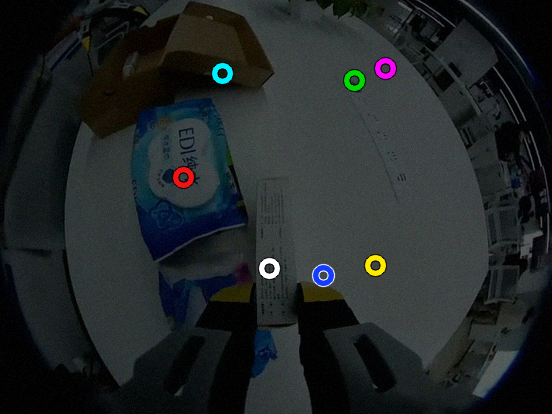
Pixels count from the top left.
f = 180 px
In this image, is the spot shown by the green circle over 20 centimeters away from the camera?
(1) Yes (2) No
1
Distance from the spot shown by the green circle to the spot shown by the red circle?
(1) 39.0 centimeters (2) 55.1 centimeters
1
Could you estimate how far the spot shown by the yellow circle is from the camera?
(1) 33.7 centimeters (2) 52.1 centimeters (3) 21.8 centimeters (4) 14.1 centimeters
3
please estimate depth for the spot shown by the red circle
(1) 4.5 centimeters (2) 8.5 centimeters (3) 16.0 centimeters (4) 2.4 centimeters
3
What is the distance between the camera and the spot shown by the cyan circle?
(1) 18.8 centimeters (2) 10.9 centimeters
1
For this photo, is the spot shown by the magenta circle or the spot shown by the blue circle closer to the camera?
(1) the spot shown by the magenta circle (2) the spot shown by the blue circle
2
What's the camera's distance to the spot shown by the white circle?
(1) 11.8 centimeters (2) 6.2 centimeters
1
